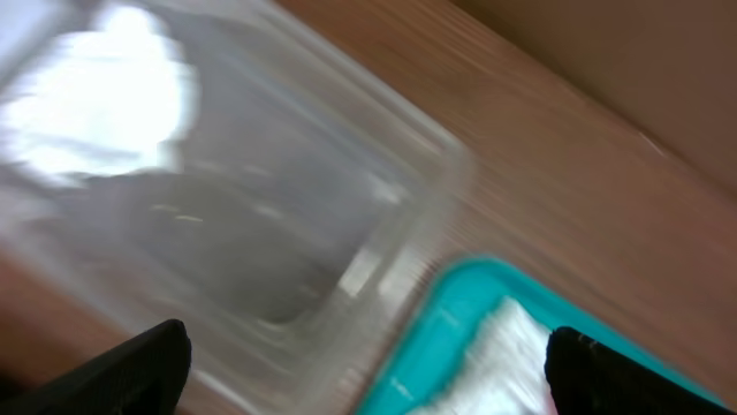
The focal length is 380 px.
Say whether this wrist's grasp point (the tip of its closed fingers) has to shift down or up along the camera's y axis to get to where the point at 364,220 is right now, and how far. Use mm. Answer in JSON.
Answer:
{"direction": "up", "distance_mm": 24}

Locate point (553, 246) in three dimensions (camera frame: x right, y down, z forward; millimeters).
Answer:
(164, 34, 334)

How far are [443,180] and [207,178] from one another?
19.7 centimetres

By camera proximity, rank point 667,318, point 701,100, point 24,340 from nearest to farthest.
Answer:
point 24,340, point 701,100, point 667,318

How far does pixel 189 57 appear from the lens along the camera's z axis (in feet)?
1.030

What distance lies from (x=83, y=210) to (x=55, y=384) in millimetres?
279

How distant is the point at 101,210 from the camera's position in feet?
0.933

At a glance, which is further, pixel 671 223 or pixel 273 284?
pixel 671 223

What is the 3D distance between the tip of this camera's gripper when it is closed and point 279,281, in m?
0.213

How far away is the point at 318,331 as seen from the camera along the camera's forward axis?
293 mm

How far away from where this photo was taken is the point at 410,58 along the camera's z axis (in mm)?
349

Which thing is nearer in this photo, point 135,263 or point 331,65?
point 135,263

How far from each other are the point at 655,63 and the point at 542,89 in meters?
0.089

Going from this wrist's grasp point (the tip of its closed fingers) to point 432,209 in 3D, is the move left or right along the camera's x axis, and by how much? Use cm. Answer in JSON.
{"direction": "right", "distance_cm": 5.5}

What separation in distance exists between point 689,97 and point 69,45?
0.499 meters

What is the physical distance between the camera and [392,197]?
0.318m

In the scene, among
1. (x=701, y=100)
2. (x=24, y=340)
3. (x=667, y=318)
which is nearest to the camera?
(x=24, y=340)

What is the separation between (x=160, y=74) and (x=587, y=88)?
383 mm

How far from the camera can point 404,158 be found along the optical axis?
32.6cm

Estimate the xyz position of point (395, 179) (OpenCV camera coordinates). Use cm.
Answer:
(2.2, -2.5, 32.1)

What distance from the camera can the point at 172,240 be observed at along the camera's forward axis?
0.287 m

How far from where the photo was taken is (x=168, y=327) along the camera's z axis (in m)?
0.087

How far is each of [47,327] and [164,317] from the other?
80mm

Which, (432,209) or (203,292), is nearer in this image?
(203,292)

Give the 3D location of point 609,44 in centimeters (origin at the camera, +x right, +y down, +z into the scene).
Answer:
(19.6, -13.4, 30.2)

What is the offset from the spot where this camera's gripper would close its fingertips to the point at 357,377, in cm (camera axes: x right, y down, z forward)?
(-0.8, 9.8, 19.6)

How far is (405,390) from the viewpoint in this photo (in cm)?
29.4
